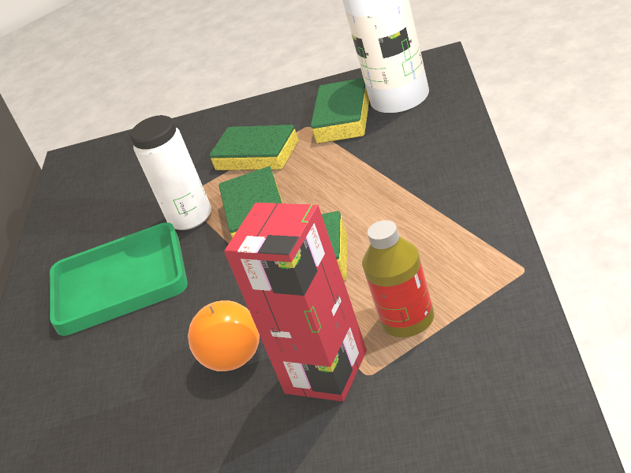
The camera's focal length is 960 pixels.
Which sits further from the lens, point x=91, y=59 or the sponge @ x=254, y=147?
=> I think point x=91, y=59.
Which sits further from the lens, the jar @ x=170, y=172 or point x=363, y=456?
=> I think the jar @ x=170, y=172.
Which sits further from the lens, the tray @ x=116, y=279 or point x=307, y=205?
=> I think the tray @ x=116, y=279.
Which sits further from the lens, point x=570, y=34 or point x=390, y=255?
=> I think point x=570, y=34.
Which sits further from the lens, point x=594, y=145 or point x=411, y=467?
=> I think point x=594, y=145.
How far are the tray @ x=116, y=279 and point x=594, y=145 from each other?
=> About 1.35 metres, straight-line.
